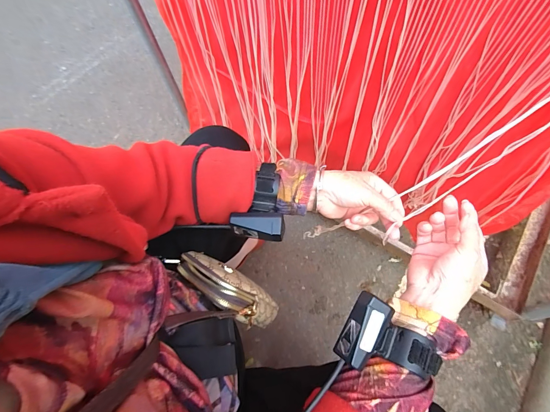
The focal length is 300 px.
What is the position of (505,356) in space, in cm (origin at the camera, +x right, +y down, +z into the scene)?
(52.5, 34.3, 68.1)

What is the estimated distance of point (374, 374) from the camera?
286 mm

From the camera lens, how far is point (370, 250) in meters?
0.810

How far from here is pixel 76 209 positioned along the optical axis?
186 mm

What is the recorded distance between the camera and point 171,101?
1090mm

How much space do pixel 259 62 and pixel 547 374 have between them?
0.858 meters

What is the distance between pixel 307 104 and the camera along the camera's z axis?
0.566 meters

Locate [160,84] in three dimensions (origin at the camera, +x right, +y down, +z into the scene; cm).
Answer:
(-43.9, -46.5, 114.5)

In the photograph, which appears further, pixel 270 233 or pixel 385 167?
pixel 385 167

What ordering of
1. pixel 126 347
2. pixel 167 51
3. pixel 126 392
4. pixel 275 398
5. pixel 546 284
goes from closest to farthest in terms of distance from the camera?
pixel 126 392 → pixel 126 347 → pixel 275 398 → pixel 167 51 → pixel 546 284

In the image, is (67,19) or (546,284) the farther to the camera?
(67,19)

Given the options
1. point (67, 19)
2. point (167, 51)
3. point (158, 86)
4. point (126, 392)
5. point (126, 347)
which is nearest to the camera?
point (126, 392)

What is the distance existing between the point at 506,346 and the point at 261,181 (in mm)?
705

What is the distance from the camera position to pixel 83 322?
0.221m

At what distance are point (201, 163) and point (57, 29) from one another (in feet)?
4.879

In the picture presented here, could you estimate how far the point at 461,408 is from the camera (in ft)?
2.094

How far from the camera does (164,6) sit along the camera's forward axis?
1.785 feet

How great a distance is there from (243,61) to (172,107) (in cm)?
62.3

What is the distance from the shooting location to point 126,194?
31.4cm

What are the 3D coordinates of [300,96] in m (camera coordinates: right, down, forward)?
(0.047, -0.202, 0.550)

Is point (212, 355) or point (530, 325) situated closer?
point (212, 355)

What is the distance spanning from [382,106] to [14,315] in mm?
510

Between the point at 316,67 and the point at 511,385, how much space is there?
0.774m
